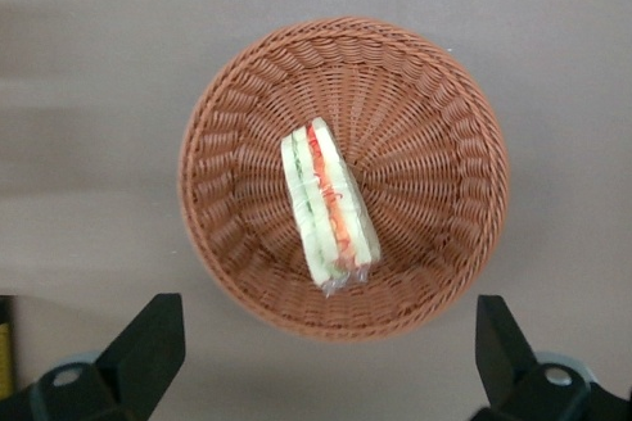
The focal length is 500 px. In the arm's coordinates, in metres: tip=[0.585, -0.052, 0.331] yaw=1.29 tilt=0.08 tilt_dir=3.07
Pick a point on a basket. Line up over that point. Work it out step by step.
Basket: pixel (414, 126)
Spot straight below the gripper: (362, 169)
Error right in the picture ≈ 0.050 m
Error up in the picture ≈ 0.040 m
Picture right, in the arm's axes = (cos(yaw), sin(yaw)) = (cos(1.29), sin(1.29)) = (0.277, 0.961)
Picture up, in the arm's axes = (-sin(yaw), cos(yaw)) = (-0.961, 0.277)
Move = error right · picture right + error up · picture up = 0.050 · (0.277, 0.961) + 0.040 · (-0.961, 0.277) = (-0.025, 0.059) m
Goal = tip + move = (0.585, -0.052) + (-0.025, 0.059) = (0.560, 0.007) m
Distance to move = √((-0.025)² + 0.059²) = 0.064 m
Lined up before moving (within 0.02 m)? 0.064 ≥ 0.02, so no
